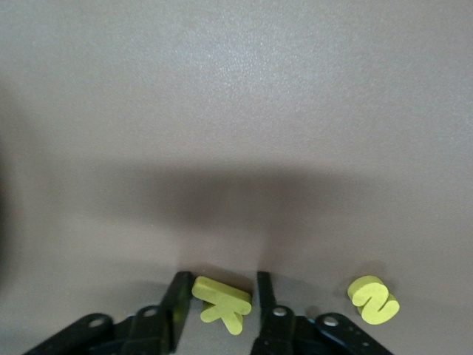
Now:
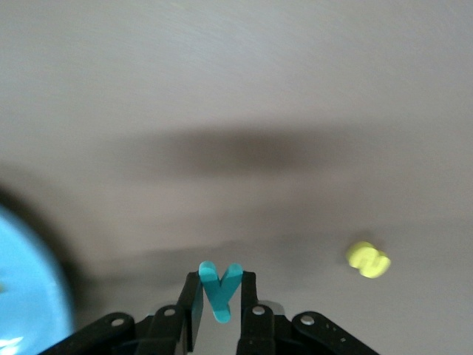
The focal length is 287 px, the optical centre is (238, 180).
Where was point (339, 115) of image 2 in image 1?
[388, 109]
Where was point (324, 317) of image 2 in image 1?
on the gripper
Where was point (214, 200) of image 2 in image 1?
[207, 169]
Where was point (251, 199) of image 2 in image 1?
[253, 182]
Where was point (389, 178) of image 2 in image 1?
[424, 205]
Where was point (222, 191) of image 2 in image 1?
[219, 161]
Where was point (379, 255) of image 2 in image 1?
[388, 299]
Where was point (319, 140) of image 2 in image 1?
[356, 133]
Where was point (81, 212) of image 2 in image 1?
[33, 135]
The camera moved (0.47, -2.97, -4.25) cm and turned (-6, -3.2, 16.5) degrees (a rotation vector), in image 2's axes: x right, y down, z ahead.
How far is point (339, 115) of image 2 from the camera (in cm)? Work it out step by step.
Match in image 1: (388, 109)
Lens distortion: small
Without the rotation = (388, 109) rotated by (6, 3.2, -16.5) degrees = (382, 28)
Shift in y = 28 − 115 = -87 px
Pixels from centre = 28 − 180 = -152 px
Depth = (focal length × move down − pixels from centre × move ahead) / shift = (287 × (-2.97) − (-152) × (-4.25)) / (-87) = (-852.39 − 646) / (-87) = -1498.39 / (-87) = 17.2 cm
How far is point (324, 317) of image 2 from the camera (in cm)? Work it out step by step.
Match in image 1: it moves with the camera, so can't triangulate
Estimated depth ≈ 11.2 cm
